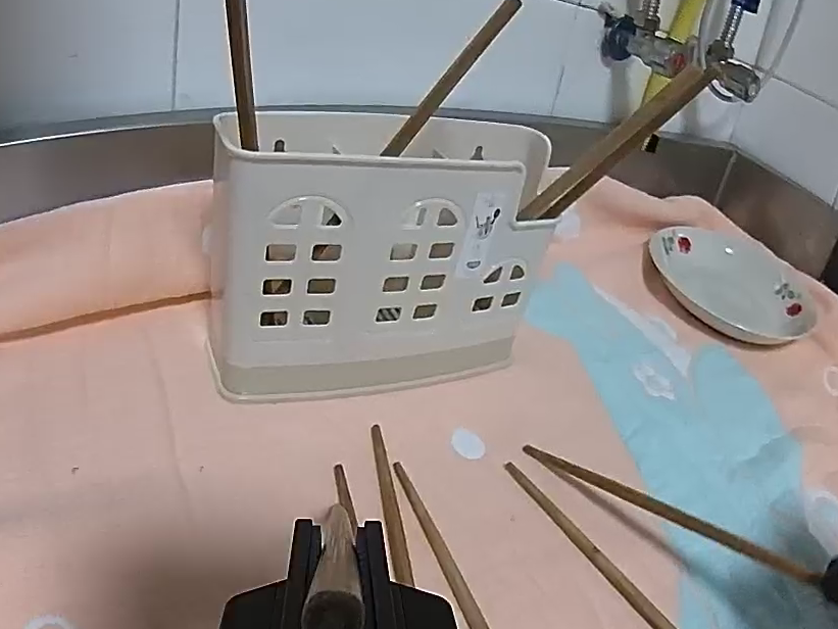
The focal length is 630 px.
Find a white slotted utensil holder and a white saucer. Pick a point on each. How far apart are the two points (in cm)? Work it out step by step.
White slotted utensil holder: at (358, 272), depth: about 30.9 cm
White saucer: at (727, 281), depth: about 54.3 cm
Offset across the image: about 38.5 cm
Depth offset = 54.3 - 30.9 = 23.4 cm
Total distance = sqrt(offset across the image^2 + depth offset^2) = sqrt(38.5^2 + 23.4^2) = 45.1 cm
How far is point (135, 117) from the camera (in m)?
0.358
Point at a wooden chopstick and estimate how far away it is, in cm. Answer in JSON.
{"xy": [499, 18], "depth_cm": 23.1}
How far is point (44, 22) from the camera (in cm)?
29.8
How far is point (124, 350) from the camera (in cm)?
35.8
